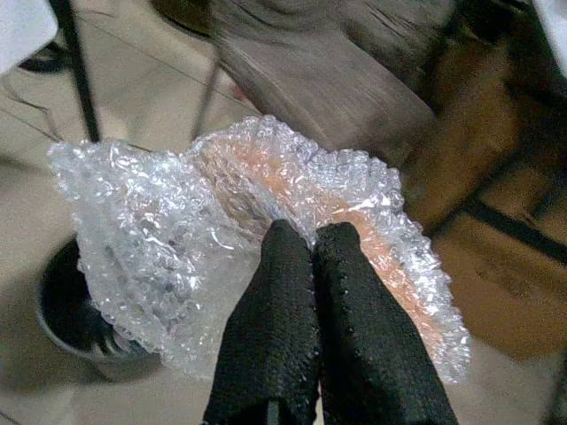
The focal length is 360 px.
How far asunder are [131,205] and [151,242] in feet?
0.043

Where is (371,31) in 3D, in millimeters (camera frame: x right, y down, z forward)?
(246, -494, 1001)

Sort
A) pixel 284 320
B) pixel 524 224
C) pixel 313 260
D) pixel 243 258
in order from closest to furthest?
1. pixel 284 320
2. pixel 313 260
3. pixel 243 258
4. pixel 524 224

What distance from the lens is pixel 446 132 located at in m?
1.013

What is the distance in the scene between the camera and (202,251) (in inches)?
4.57

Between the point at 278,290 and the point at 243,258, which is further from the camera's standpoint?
the point at 243,258

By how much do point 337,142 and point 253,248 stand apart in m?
0.577

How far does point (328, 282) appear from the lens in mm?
73

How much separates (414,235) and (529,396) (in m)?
1.075

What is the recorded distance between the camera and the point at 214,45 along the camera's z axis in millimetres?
815

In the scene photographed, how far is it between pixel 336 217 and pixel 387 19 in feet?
3.779

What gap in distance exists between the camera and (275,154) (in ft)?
0.414

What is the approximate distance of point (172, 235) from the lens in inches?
4.58

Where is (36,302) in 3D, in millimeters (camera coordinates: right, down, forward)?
(-359, 137, 521)

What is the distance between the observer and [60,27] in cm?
58.3

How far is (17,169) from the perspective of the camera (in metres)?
0.906

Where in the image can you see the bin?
(74,314)

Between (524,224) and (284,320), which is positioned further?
(524,224)
